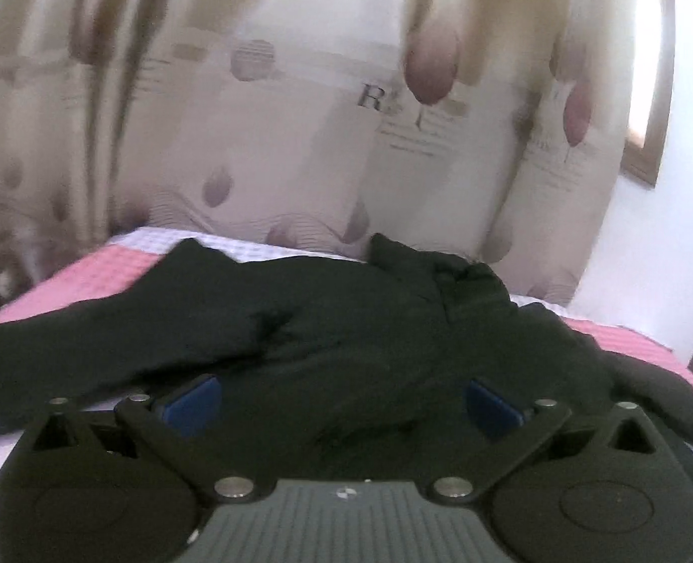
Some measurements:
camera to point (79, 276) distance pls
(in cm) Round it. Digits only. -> 40
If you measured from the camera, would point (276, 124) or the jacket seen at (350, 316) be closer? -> jacket seen at (350, 316)
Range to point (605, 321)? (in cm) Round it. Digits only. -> 71
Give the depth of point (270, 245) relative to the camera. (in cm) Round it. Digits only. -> 65
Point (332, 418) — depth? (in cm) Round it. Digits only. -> 26
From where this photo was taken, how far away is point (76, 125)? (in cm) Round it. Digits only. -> 47
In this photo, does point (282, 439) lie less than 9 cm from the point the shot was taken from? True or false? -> False.
